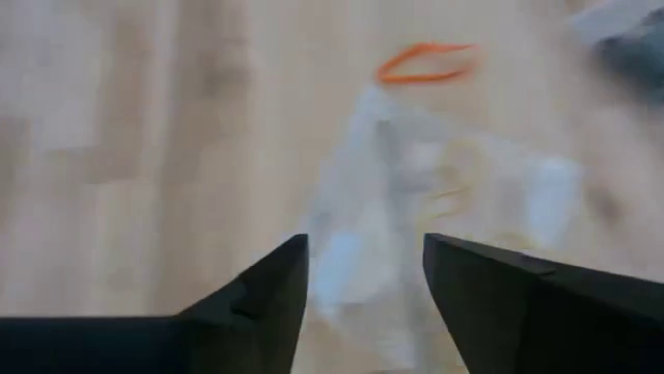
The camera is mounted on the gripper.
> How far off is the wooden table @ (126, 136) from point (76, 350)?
27.9 cm.
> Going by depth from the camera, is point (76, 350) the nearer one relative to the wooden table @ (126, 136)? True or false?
True.
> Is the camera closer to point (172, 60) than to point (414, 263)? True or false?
False.
